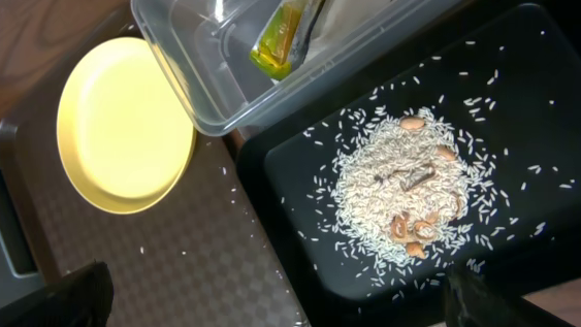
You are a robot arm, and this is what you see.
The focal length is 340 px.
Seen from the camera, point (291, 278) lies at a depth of 11 inches.
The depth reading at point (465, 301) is 3 inches.
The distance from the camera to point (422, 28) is 10 inches.
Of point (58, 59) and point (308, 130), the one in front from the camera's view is point (308, 130).
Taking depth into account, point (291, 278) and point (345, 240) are 2 inches apart.
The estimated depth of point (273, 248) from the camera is 11 inches.
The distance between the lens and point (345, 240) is 12 inches.
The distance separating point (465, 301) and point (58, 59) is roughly 19 inches.
